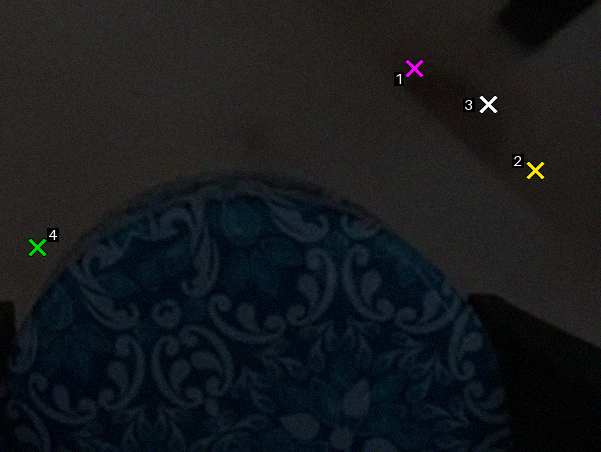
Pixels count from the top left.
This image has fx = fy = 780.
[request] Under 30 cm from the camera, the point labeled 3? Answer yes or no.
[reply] Yes.
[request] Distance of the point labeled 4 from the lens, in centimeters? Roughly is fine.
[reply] Around 16 cm.
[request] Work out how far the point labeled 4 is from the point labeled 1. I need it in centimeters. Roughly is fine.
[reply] Approximately 9 cm.
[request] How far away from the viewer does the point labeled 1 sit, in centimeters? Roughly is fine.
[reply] Roughly 17 cm from the viewpoint.
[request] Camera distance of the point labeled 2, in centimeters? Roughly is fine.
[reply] Its depth is about 17 cm.
